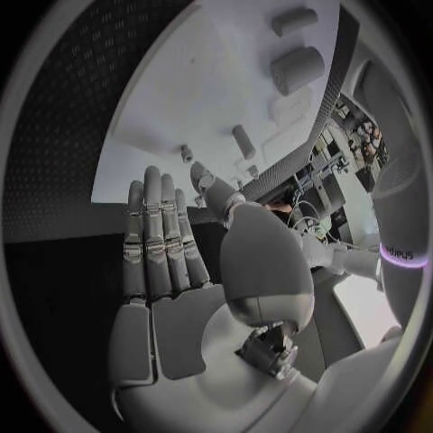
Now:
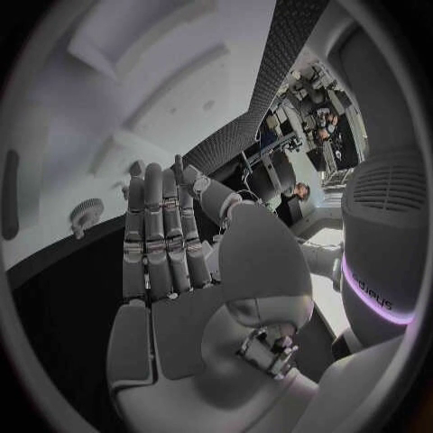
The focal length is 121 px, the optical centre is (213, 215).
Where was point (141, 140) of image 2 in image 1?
[260, 152]
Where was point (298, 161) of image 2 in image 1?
[348, 183]
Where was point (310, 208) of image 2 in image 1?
[361, 235]
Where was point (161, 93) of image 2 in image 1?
[278, 132]
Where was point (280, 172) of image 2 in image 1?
[330, 193]
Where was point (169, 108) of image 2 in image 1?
[277, 139]
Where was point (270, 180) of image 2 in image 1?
[321, 201]
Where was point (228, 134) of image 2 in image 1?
[292, 156]
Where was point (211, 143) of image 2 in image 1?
[282, 162]
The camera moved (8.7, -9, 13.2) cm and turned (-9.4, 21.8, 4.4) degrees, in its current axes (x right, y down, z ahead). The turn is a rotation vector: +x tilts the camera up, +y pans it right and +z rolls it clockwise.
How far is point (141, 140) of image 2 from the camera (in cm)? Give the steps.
Match in image 1: (260, 152)
Lens distortion: too large to triangulate
Depth ≈ 11.9 cm
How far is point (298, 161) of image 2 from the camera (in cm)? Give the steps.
Match in image 1: (348, 183)
Lens distortion: too large to triangulate
Depth ≈ 248.1 cm
